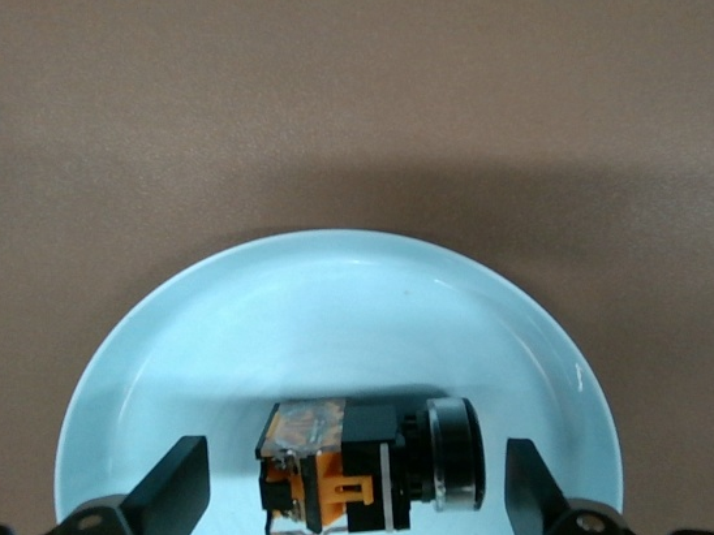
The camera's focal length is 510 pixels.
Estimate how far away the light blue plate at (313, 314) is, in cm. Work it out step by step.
True span ≈ 17.1 cm
Edge pixels: (71, 406), (606, 406)
Span in the image = 606 - 71 = 535 px
Distance from the camera = focal length · true span / span in the image = 510 · 17.1 / 535 = 16.3 cm
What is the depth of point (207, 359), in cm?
16.9
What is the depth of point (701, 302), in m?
0.175
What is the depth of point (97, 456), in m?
0.167
